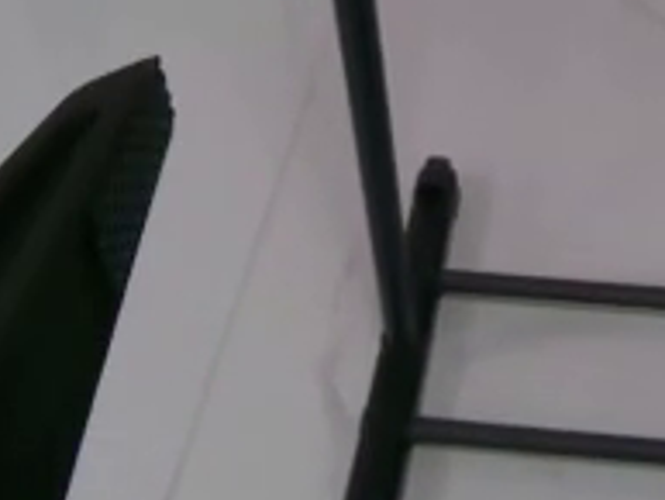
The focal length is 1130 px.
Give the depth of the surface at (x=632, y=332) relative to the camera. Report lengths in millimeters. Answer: Looks like 916 mm.
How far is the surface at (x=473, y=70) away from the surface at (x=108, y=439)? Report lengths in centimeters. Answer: Approximately 51.0 cm.
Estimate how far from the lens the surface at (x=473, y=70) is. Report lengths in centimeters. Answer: Estimated at 114.6 cm.
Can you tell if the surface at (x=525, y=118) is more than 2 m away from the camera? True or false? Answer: false
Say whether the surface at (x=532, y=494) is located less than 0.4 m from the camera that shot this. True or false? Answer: false
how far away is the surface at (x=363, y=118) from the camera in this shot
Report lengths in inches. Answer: Roughly 26.5 in.
